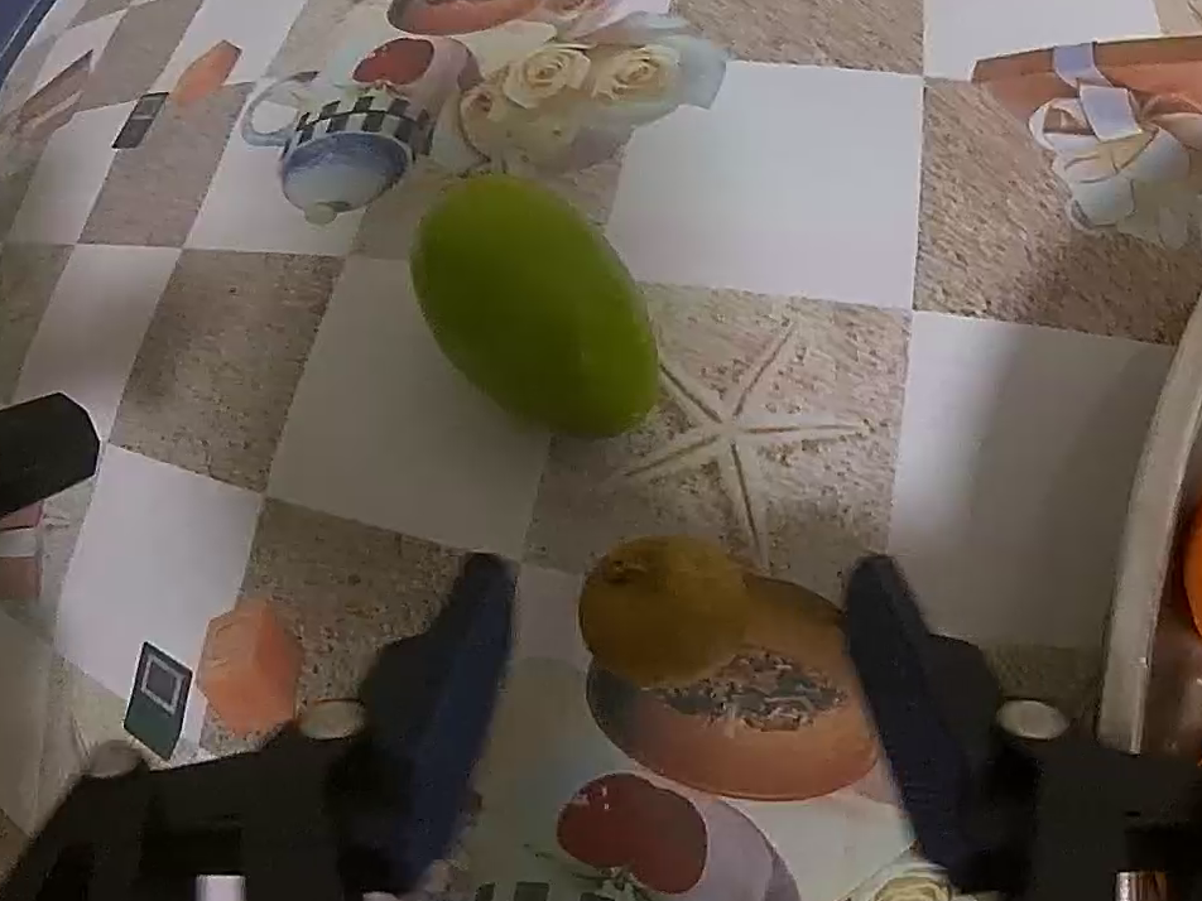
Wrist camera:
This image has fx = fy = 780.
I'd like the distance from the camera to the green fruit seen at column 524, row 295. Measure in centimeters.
Estimated at 12.8 cm.
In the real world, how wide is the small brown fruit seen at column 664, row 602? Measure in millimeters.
Maybe 26 mm.
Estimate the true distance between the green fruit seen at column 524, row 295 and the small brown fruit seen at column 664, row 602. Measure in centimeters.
Best guess: 5.5 cm.
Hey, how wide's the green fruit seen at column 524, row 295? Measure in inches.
roughly 1.3 in
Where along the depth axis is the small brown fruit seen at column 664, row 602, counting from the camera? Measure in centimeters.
11.5 cm, roughly.
